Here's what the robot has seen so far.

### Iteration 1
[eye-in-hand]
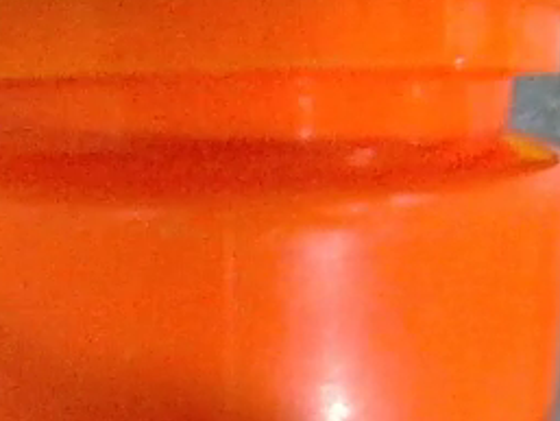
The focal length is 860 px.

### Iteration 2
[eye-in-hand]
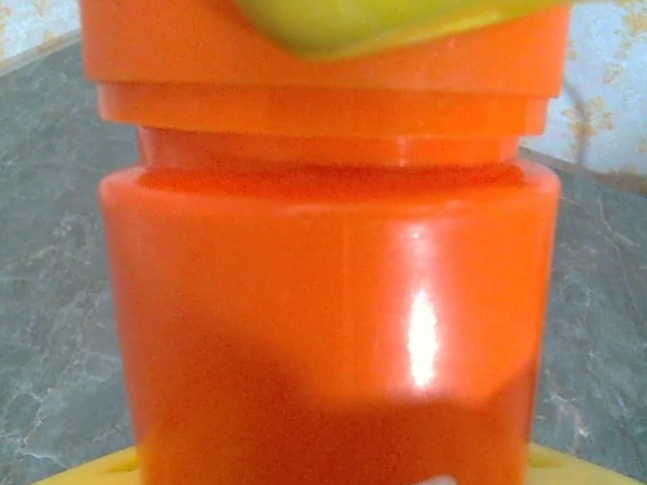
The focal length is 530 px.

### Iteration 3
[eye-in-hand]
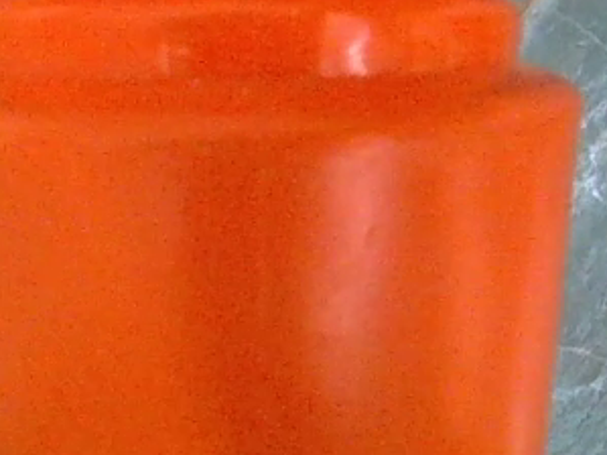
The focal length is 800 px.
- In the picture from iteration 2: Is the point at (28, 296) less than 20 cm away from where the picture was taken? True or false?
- false

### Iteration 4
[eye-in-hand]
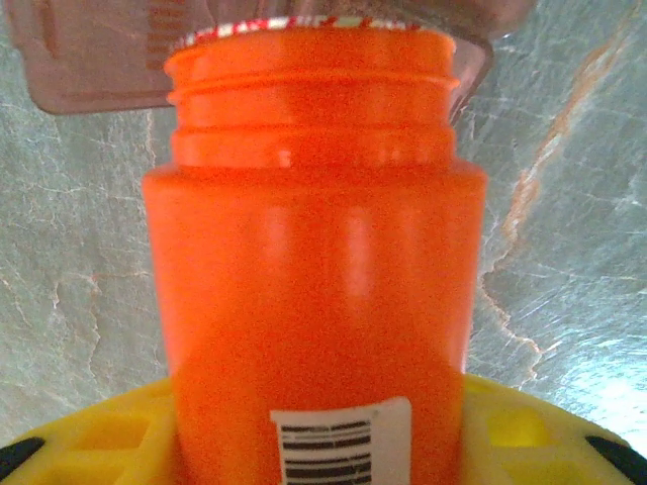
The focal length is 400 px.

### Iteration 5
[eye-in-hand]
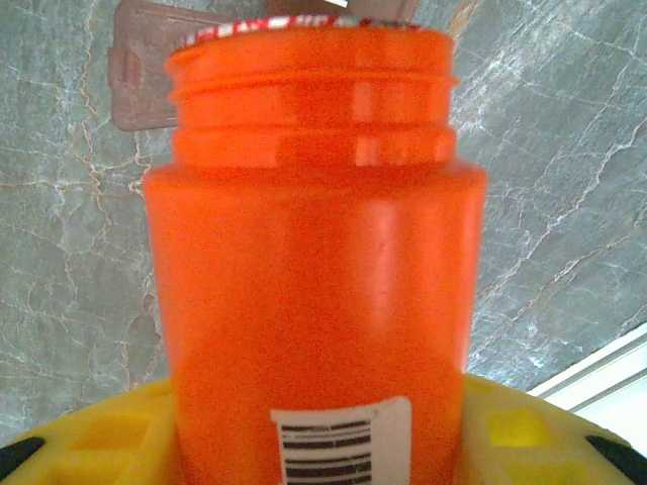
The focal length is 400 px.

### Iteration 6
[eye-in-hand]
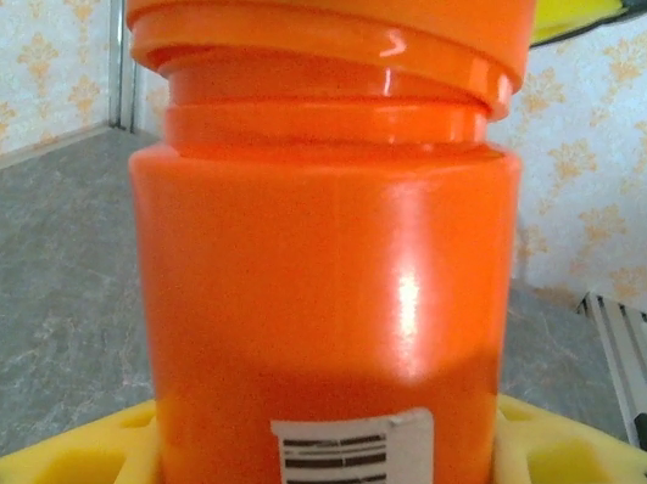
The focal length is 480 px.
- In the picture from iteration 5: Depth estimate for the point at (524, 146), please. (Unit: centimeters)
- The point at (524, 146) sits about 15 cm away.
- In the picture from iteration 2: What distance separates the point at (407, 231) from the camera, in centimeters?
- Around 5 cm.
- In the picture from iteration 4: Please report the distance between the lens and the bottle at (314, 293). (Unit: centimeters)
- Somewhere near 5 cm.
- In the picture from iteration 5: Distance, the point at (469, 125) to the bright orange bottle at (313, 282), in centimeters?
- About 12 cm, straight-line.
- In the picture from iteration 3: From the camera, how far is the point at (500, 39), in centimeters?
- Close to 6 cm.
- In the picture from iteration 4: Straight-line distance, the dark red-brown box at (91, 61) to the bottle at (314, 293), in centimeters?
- Close to 10 cm.
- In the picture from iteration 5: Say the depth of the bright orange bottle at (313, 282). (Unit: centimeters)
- Its depth is about 5 cm.
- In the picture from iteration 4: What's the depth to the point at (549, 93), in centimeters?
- Its depth is about 9 cm.
